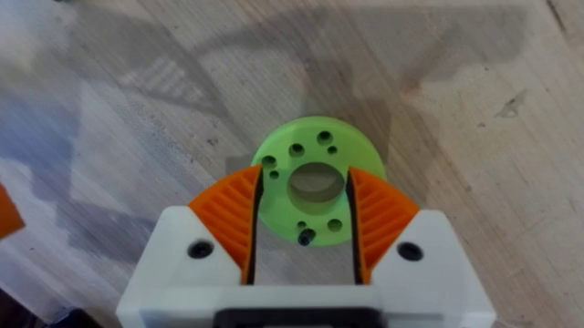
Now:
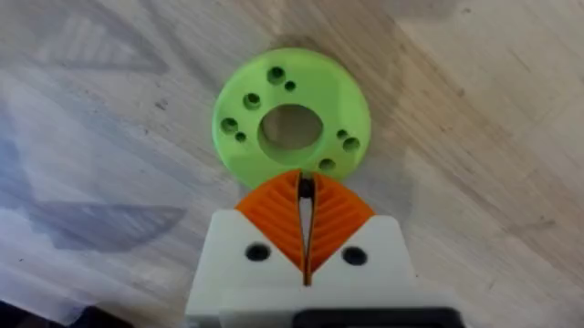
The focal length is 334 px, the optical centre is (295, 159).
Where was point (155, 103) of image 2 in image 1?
[207, 139]
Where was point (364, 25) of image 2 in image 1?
[398, 117]
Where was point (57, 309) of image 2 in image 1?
[45, 304]
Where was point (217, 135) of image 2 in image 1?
hidden
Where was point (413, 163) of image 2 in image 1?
hidden
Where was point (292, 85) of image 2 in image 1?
[331, 153]
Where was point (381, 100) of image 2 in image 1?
[399, 180]
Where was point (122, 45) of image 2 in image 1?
[196, 87]
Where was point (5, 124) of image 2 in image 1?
[71, 127]
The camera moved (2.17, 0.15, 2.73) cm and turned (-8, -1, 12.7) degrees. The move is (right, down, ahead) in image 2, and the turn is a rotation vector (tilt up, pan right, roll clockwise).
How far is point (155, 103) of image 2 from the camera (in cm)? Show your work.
Match in image 1: (207, 139)
Lens distortion: small
Without the rotation = (207, 139) rotated by (8, 1, -12.7) degrees = (205, 112)
Disparity in x = 205 - 155 = 50 px
Pixels from centre = 205 - 295 = -90 px
Depth = (focal length * move right - pixels from centre * move ahead) / disparity = (334 * 2.17 - (-90) * 2.73) / 50 = (724.78 - (-245.7)) / 50 = 970.48 / 50 = 19.4 cm
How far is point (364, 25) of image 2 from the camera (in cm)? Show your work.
Match in image 1: (398, 117)
Lens distortion: small
Without the rotation = (398, 117) rotated by (8, 1, -12.7) degrees = (390, 45)
Disparity in x = 390 - 364 = 26 px
Pixels from centre = 390 - 295 = 95 px
Depth = (focal length * move right - pixels from centre * move ahead) / disparity = (334 * 2.17 - 95 * 2.73) / 26 = (724.78 - 259.35) / 26 = 465.43 / 26 = 17.9 cm
